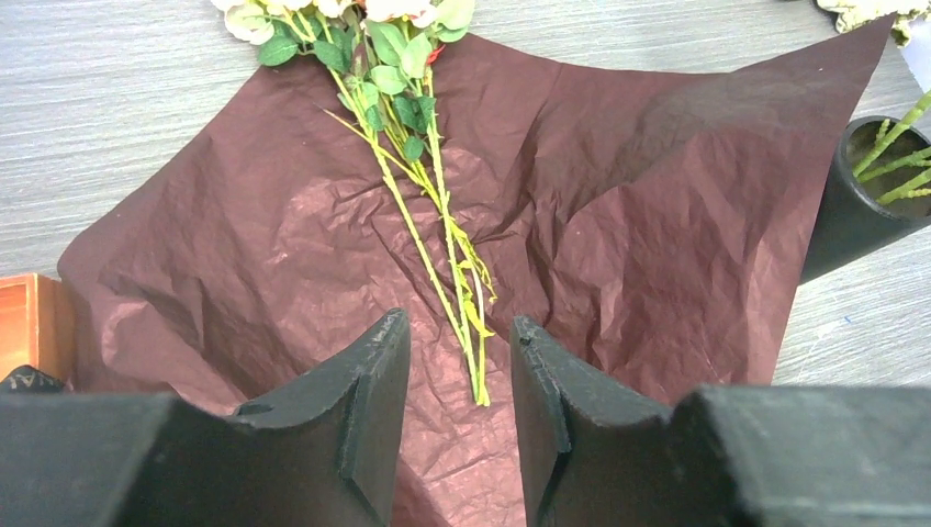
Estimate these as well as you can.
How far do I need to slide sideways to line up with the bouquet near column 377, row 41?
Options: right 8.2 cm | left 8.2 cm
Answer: left 8.2 cm
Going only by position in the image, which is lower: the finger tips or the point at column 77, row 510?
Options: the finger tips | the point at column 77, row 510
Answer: the point at column 77, row 510
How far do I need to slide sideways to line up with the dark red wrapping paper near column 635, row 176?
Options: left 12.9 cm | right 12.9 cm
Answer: right 12.9 cm
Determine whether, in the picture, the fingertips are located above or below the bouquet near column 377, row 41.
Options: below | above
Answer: below
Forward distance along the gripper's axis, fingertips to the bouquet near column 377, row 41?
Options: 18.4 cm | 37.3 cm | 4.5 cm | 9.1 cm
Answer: 37.3 cm
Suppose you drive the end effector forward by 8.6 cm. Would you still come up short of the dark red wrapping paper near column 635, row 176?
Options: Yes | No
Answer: Yes
